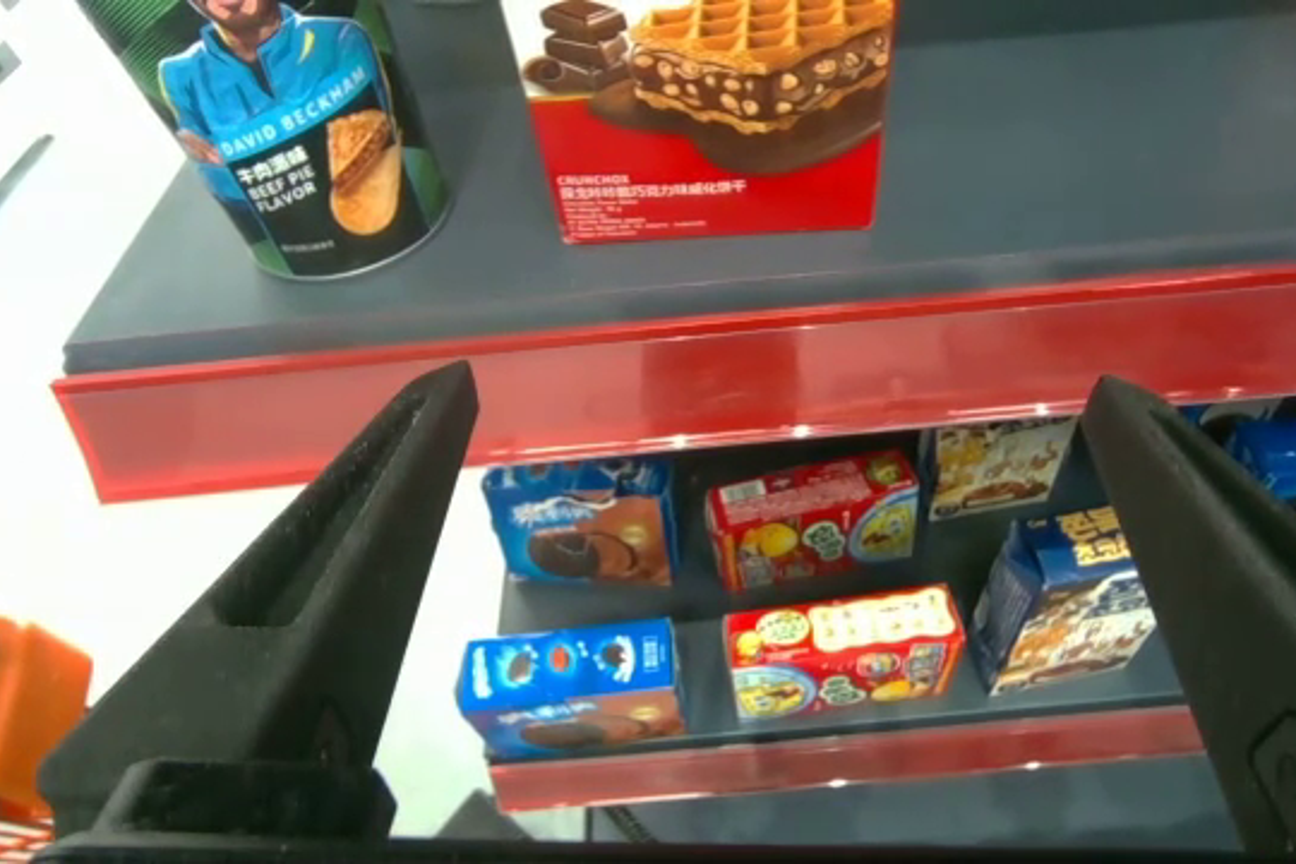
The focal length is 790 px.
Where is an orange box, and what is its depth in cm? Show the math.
Pixel: (858, 649)
Endpoints: (731, 668), (964, 637)
Span in the image = √((964 − 731)² + (668 − 637)²) = 235 px
Actual span ≈ 14.3 cm
Distance = focal length × actual span ÷ span in the image = 790 × 14.3 ÷ 235 = 48.1 cm
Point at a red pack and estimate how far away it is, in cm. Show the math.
Pixel: (810, 519)
Endpoints: (714, 543), (915, 498)
Span in the image = √((915 − 714)² + (543 − 498)²) = 206 px
Actual span ≈ 14.7 cm
Distance = focal length × actual span ÷ span in the image = 790 × 14.7 ÷ 206 = 56.4 cm
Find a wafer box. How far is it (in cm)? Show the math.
Pixel: (704, 97)
Endpoints: (534, 121), (882, 121)
Span in the image = 882 − 534 = 348 px
Actual span ≈ 9.4 cm
Distance = focal length × actual span ÷ span in the image = 790 × 9.4 ÷ 348 = 21.3 cm
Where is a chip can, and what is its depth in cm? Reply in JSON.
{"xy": [267, 75], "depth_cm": 19.9}
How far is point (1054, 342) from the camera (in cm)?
22.8
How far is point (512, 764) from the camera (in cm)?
52.4
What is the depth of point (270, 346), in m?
0.23
